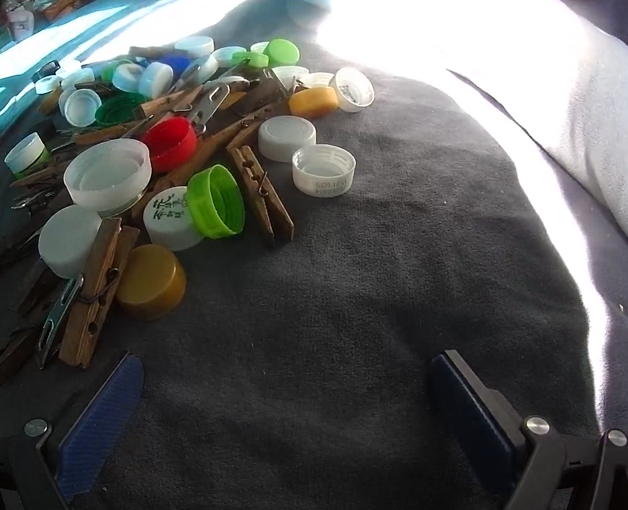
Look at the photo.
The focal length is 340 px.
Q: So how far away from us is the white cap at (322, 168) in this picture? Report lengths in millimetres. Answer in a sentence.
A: From the lens, the white cap at (322, 168) is about 159 mm away.
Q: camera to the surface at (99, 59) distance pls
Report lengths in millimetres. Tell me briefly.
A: The depth at the surface at (99, 59) is 304 mm.
